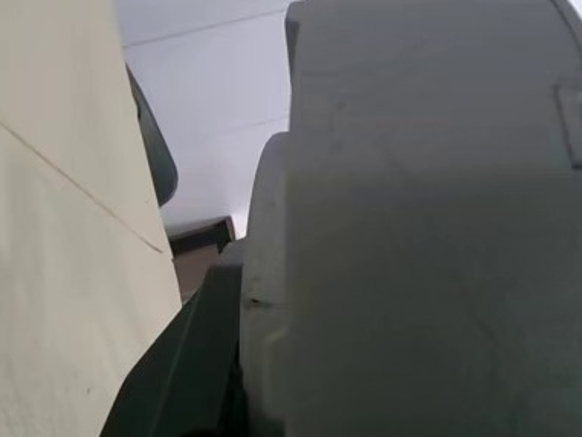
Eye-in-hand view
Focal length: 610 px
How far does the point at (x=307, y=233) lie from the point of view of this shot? 0.061 m
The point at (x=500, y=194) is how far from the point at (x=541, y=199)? 0.004 m
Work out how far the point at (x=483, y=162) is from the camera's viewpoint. 0.060 m
